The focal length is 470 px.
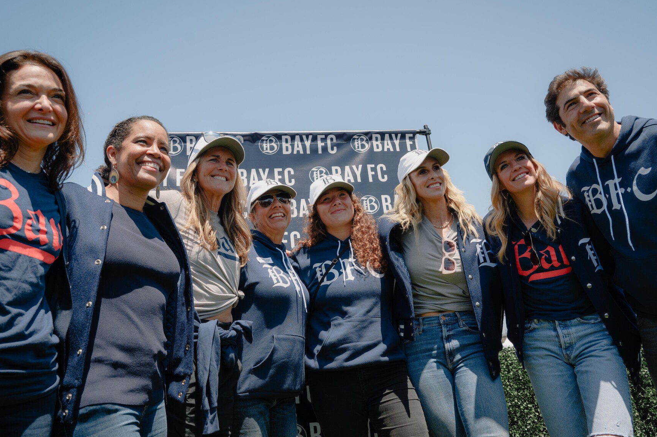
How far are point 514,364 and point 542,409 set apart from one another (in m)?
2.06

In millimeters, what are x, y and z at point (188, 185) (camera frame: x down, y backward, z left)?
(-227, -3159, 953)

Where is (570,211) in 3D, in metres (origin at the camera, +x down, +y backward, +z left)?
(-0.05, -3.27, -1.68)

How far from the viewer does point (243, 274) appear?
3.14 metres

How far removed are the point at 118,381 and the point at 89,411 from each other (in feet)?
0.50

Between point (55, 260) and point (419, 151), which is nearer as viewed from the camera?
point (55, 260)

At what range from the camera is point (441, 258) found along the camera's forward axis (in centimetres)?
337

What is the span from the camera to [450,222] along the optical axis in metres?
3.62

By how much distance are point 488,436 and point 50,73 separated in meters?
3.12

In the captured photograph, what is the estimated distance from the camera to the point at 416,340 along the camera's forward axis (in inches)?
128

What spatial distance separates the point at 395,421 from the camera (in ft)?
9.94

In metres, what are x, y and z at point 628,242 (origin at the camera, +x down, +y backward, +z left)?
(0.15, -2.94, -1.88)

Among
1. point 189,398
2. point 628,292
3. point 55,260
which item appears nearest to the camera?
point 55,260

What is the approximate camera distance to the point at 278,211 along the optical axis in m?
3.52

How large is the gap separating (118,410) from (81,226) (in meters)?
0.81

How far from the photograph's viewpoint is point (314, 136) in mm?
4950

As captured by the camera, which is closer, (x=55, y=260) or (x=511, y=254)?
(x=55, y=260)

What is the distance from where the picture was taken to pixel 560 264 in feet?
10.3

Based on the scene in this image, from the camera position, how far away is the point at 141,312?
7.03ft

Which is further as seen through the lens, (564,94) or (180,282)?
(564,94)

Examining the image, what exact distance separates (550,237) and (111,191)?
2.80m

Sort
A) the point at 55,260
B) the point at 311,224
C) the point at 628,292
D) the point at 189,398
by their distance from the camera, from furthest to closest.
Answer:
the point at 311,224 > the point at 628,292 > the point at 189,398 > the point at 55,260

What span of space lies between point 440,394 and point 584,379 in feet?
2.84
